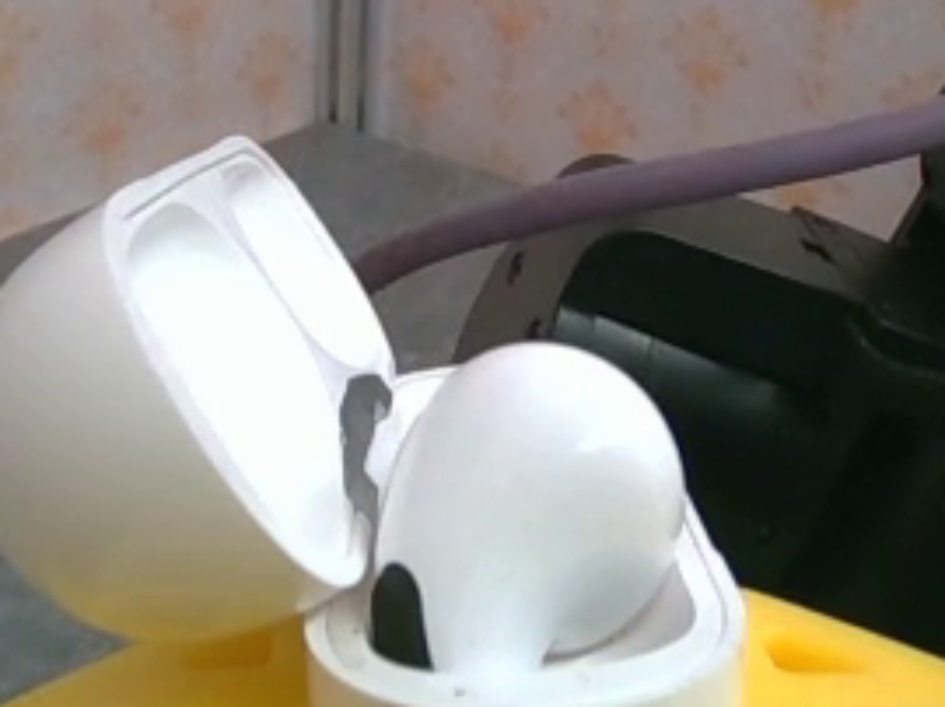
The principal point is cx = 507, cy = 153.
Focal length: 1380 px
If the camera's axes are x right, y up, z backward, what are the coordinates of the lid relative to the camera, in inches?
[-0.5, -0.4, -2.2]
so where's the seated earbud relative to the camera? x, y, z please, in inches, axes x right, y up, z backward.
[0.0, -0.6, -2.5]
